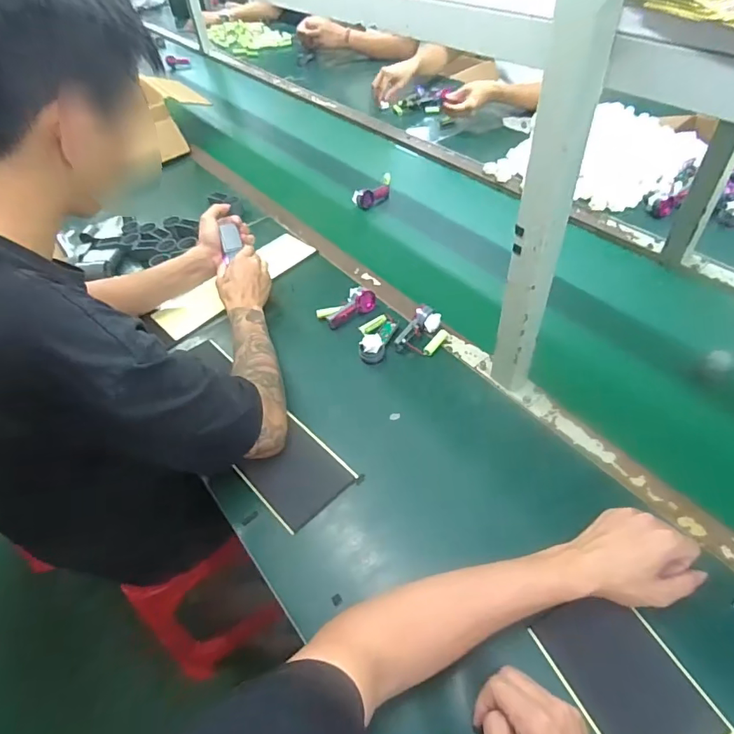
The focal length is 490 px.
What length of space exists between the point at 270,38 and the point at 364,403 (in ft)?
6.72

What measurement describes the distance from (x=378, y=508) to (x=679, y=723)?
0.35 m

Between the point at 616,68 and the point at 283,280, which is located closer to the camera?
the point at 616,68

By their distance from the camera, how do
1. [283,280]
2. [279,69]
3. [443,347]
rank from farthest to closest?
[279,69] > [283,280] > [443,347]

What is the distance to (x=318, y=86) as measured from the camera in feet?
6.62

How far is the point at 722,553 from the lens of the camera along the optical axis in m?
0.54

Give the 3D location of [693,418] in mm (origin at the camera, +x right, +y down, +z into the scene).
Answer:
(555, 88, 826)

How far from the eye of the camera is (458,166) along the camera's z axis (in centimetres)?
120.6

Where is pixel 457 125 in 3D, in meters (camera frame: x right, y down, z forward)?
(0.262, -0.698, 1.406)

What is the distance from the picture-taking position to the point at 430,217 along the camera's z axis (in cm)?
107.2

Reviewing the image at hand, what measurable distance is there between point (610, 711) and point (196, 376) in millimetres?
547

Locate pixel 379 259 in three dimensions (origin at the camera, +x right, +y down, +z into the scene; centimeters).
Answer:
(2.6, -22.5, 102.2)

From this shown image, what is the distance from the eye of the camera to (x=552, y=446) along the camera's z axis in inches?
24.96

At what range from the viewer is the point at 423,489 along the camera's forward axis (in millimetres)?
647

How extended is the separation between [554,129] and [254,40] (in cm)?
212.2

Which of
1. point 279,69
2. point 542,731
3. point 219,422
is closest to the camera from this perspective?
point 542,731

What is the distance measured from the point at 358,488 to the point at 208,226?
21.46 inches

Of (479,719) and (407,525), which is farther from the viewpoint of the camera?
(407,525)

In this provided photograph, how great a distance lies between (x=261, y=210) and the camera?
110.2cm

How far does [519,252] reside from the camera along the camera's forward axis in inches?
21.57

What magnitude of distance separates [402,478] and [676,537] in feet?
1.01

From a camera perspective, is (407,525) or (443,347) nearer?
(407,525)

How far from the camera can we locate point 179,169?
1347 mm
